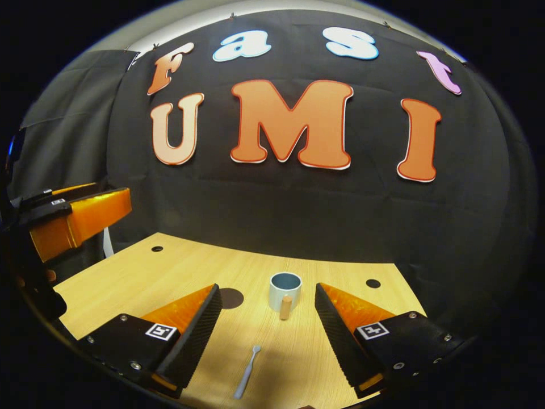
### Need the camera-distance difference: point (290,225) minus point (292,280). (Unit: centimeters) Number only.
19.2

### How much distance separates the camera from point (240,99)? (Unit: centimeters) Number only.
48.3

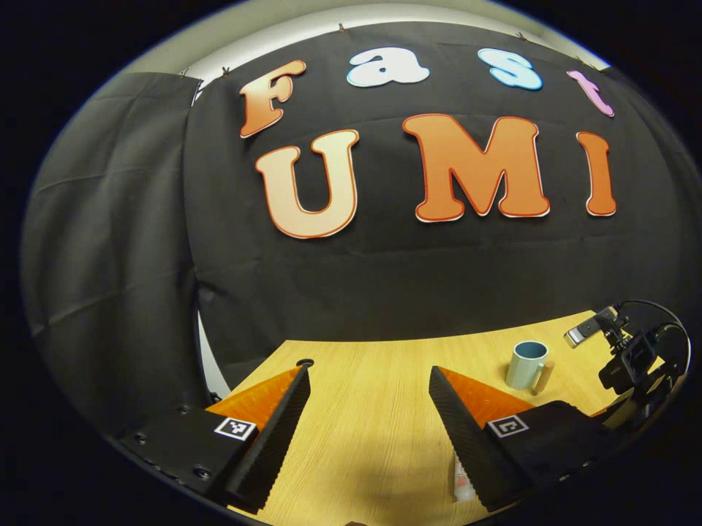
### How much distance separates the camera from point (408,105)? (Unit: centimeters) Number only.
49.3

